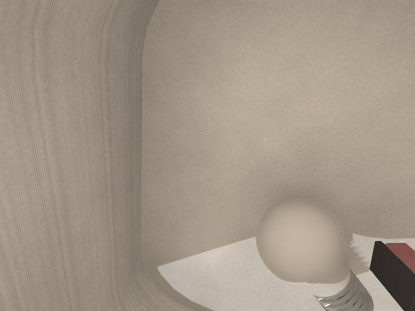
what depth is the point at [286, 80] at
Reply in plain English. It's 92 mm away.
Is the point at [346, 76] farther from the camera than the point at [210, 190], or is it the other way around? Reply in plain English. The point at [210, 190], it's more distant.
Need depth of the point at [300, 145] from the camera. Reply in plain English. Somewhere near 100 mm.
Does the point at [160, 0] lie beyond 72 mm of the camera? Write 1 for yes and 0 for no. 1
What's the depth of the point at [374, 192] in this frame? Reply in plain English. Estimated at 100 mm.
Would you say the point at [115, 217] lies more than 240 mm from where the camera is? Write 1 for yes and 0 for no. 0
